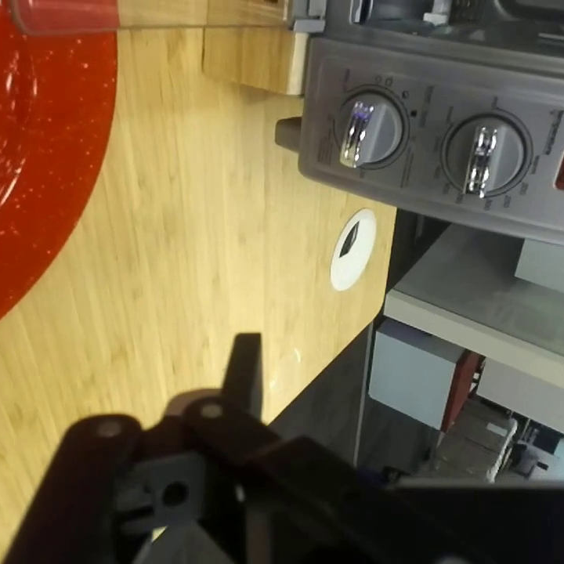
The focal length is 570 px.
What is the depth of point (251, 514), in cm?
9.7
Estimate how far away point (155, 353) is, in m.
0.41
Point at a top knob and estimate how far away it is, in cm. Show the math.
Pixel: (373, 131)
Edge pixels: (368, 163), (376, 94)
Size in the image = sqrt((376 - 368)^2 + (163 - 94)^2) = 69 px
Physical size: about 3.5 cm
Distance = focal length * physical size / size in the image = 570 * 3.5 / 69 = 28.9 cm
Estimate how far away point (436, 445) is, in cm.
487.7
